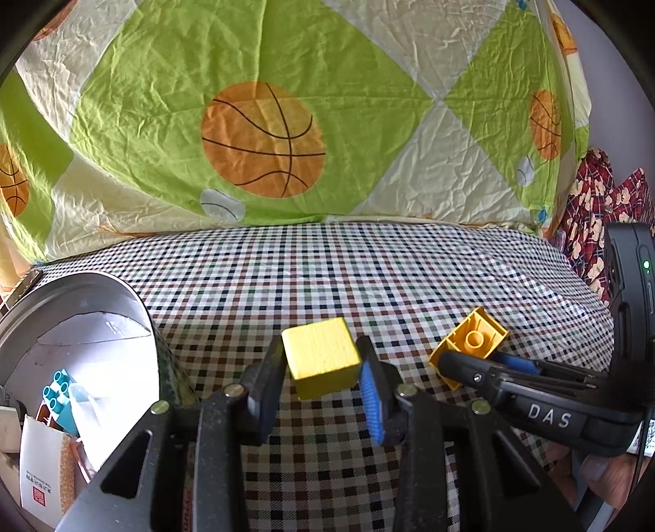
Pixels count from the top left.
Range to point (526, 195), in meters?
0.364
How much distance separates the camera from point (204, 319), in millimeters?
208
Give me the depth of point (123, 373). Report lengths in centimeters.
14.2
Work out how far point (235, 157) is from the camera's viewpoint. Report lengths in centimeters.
27.1
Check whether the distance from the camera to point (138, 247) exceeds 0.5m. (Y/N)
N
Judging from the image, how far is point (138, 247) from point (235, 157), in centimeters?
20.2
